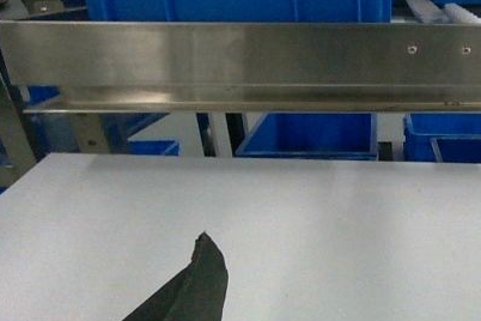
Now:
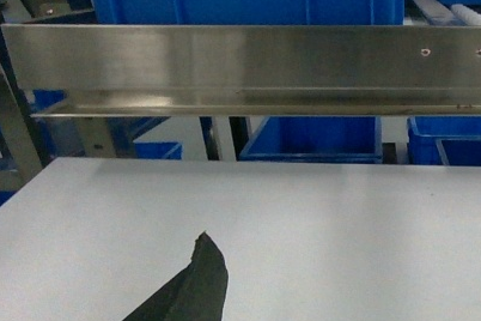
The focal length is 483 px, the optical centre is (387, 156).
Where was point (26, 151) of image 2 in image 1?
[21, 147]
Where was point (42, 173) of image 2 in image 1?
[35, 168]
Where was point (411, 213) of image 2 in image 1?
[399, 209]
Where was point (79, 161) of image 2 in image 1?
[73, 156]
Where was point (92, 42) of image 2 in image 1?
[85, 38]
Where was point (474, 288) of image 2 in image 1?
[459, 282]
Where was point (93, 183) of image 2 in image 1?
[86, 179]
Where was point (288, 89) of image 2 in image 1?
[279, 86]
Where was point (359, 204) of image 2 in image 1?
[348, 200]
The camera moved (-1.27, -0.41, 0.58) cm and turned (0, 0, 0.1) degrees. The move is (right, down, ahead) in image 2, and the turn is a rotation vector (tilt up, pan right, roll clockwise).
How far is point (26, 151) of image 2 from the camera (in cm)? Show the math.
In image 1: (21, 147)
Lens distortion: small
Without the rotation = (21, 147) rotated by (0, 0, -0.1) degrees = (21, 148)
Disparity in x = 21 − 26 = -5 px, too small to triangulate
Depth by eye ≈ 69.3 cm
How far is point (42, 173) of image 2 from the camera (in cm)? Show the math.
In image 1: (35, 168)
Lens distortion: too large to triangulate
Depth by eye ≈ 58.7 cm
